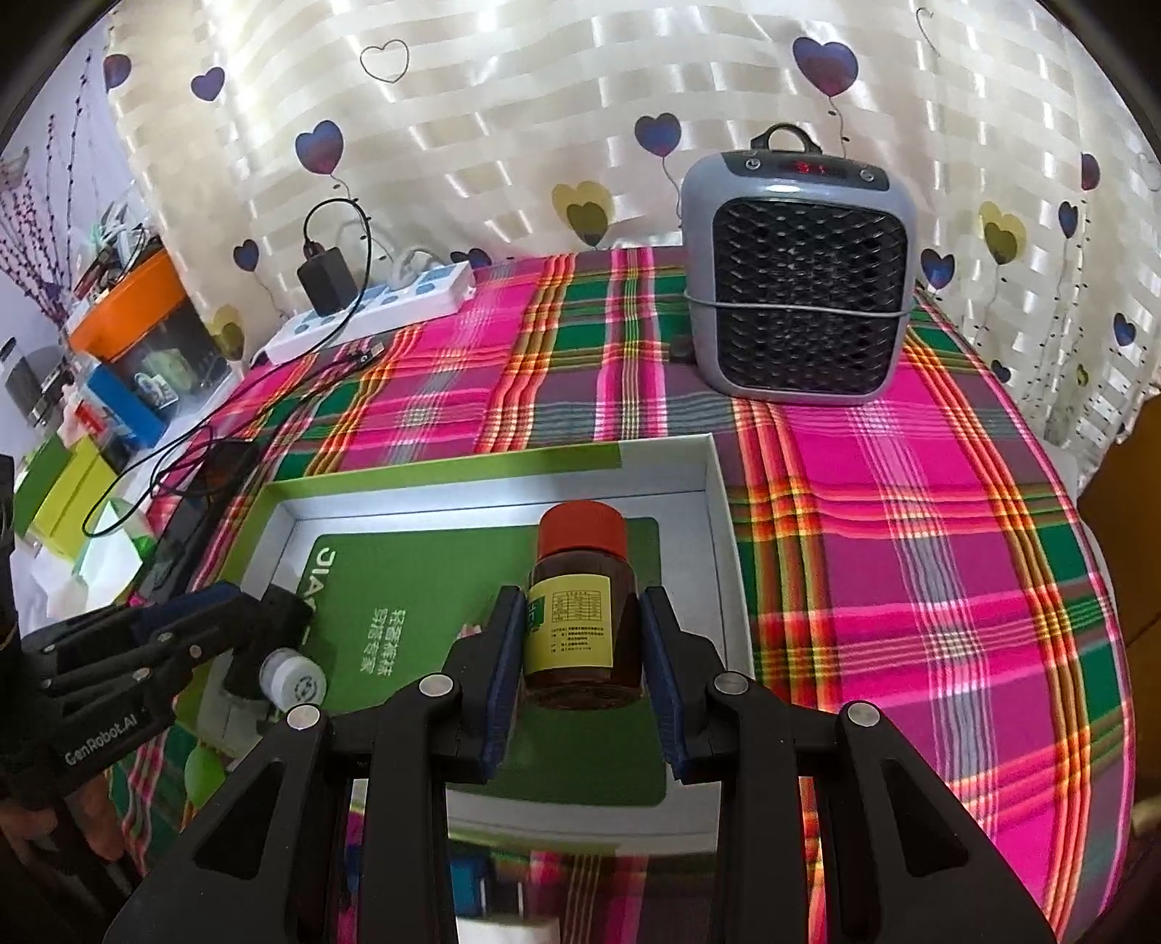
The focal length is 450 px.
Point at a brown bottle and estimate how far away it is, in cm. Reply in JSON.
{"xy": [582, 643], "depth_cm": 10.0}
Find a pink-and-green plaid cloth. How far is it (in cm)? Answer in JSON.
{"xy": [921, 571], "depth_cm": 14.7}
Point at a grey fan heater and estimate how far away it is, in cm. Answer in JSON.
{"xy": [800, 244], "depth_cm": 15.3}
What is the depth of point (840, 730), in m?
0.06
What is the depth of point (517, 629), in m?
0.10
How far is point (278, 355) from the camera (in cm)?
40.7
